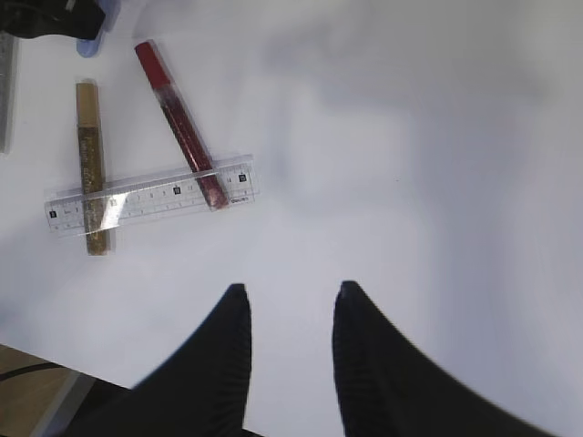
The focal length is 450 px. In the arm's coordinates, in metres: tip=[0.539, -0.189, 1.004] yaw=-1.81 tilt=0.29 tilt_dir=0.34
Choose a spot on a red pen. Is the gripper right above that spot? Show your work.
Red pen: at (178, 120)
Spot straight below the gripper: (329, 183)
Error right in the image: about -0.109 m
Error up in the image: about 0.045 m
Image right, in the arm's axes = (cos(yaw), sin(yaw)) = (cos(-1.81), sin(-1.81)) = (-0.237, -0.972)
Image up, in the arm's axes = (-sin(yaw), cos(yaw)) = (0.972, -0.237)
Move = error right * image right + error up * image up = -0.109 * (-0.237, -0.972) + 0.045 * (0.972, -0.237) = (0.070, 0.095) m
Target = tip + move = (0.539, -0.189) + (0.070, 0.095) = (0.609, -0.094) m
Length of the move = sqrt(0.070^2 + 0.095^2) = 0.118 m
Lined up (within 0.02 m)? 0.118 >= 0.02, so no
